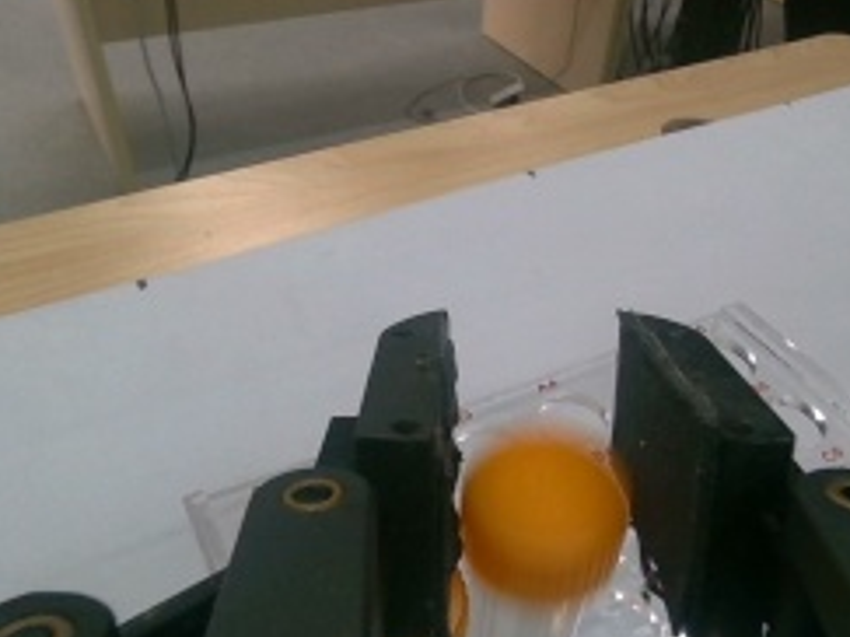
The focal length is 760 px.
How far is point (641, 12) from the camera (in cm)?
176.9
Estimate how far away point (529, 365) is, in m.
0.296
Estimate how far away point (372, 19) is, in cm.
236.0
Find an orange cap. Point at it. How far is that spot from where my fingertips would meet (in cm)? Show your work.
Where the fingertips would meet: pixel (525, 381), depth ~ 11.2 cm
Orange cap: pixel (543, 491), depth ~ 8.7 cm
Forward = object depth - fingertip depth = 8.7 - 11.2 = -2.5 cm
Right of the fingertips ~ 0.0 cm
Down from the fingertips ~ 1.2 cm
Distance = sqrt(forward**2 + right**2 + down**2) = sqrt((-2.5)**2 + 0.0**2 + 1.2**2) = 2.8 cm
